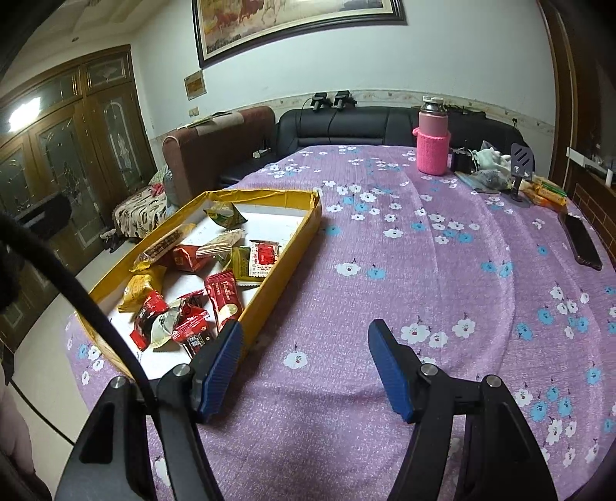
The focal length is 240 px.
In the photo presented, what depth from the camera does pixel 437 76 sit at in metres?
1.044

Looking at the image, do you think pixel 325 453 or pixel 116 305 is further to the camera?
pixel 116 305

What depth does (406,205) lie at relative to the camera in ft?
1.173

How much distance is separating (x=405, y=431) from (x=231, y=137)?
167.0 centimetres

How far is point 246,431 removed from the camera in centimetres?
13.4

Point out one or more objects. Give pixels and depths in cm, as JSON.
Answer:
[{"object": "purple floral tablecloth", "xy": [443, 246], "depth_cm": 27.1}]

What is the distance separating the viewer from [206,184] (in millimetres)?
1345

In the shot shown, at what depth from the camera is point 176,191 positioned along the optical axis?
1.298 meters

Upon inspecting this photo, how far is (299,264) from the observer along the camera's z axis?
280mm

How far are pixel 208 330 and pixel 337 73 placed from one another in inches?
72.87

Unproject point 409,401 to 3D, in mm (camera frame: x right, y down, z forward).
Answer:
(33, 44, 60)

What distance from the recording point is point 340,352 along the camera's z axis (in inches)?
7.23

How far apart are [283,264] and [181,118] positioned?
2821mm

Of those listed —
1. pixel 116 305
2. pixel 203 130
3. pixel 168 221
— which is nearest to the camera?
pixel 116 305

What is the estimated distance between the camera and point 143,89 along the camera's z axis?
1949 mm

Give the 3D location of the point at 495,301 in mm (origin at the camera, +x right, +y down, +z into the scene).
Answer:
(203, 43, 190)

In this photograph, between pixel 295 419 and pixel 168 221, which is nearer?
pixel 295 419

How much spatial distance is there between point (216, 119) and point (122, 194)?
204.2cm
